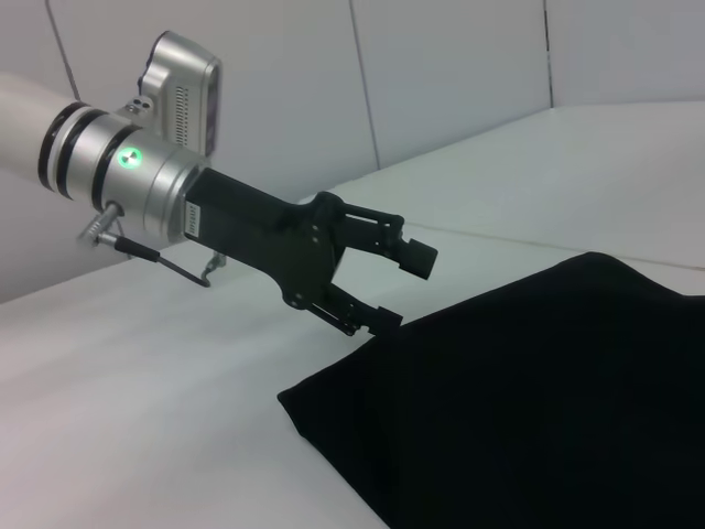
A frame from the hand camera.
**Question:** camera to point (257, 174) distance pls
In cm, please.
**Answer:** 93.4

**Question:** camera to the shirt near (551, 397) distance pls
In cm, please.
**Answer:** 35.2

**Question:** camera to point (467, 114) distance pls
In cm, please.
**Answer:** 111.0

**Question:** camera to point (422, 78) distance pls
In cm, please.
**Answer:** 104.7

